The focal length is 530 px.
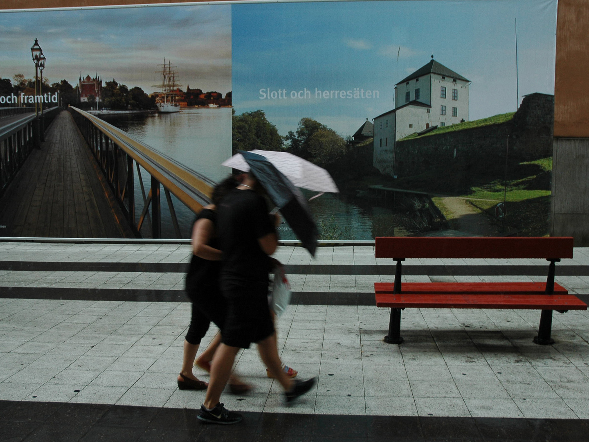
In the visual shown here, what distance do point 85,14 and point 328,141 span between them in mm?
5673

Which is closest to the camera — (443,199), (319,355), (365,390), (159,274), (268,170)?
(268,170)

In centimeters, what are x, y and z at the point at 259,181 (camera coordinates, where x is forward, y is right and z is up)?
(316, -21, 24)

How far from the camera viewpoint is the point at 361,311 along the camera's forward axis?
599 centimetres

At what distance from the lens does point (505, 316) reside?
18.7ft

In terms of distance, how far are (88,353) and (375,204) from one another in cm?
689

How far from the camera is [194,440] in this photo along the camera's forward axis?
3.16 meters

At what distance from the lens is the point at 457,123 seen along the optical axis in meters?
10.3

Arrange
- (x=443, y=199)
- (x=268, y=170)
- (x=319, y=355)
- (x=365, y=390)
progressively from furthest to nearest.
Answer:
(x=443, y=199) > (x=319, y=355) > (x=365, y=390) > (x=268, y=170)

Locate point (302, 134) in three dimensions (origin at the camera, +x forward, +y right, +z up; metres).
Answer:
(10.61, 0.16, 1.73)

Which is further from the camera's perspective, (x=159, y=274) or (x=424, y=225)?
(x=424, y=225)

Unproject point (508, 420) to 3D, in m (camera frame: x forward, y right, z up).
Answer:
(3.36, 1.36, -1.27)

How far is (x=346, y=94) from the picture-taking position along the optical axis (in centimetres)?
1040

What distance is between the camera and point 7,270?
843 centimetres

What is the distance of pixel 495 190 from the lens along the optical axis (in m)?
10.2

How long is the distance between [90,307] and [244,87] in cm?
591

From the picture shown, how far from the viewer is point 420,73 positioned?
10327mm

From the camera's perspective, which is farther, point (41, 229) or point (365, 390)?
point (41, 229)

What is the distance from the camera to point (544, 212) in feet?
33.4

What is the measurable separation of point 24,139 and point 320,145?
6212mm

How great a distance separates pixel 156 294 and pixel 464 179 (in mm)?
6370

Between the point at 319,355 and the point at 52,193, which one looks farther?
the point at 52,193

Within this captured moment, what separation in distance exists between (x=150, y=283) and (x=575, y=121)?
829cm
